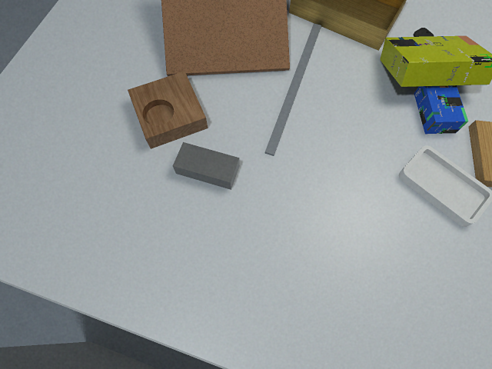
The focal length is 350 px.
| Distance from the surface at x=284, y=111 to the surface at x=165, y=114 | 6.2 inches |
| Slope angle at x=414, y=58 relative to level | 24° |
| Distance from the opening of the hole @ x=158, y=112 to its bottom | 0.5 inches |
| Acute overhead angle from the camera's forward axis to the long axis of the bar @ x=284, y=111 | 19° |
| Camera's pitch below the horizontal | 67° |
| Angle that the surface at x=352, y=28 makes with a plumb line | 0° |
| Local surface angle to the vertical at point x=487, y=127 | 90° |
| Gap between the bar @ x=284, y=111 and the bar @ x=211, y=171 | 1.4 inches |
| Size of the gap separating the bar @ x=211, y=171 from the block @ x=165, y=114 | 0.8 inches |
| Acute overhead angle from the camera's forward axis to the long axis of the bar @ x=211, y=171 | 73° |
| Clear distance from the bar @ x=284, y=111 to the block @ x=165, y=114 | 3.2 inches |
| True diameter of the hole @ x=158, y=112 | 1.6 inches |
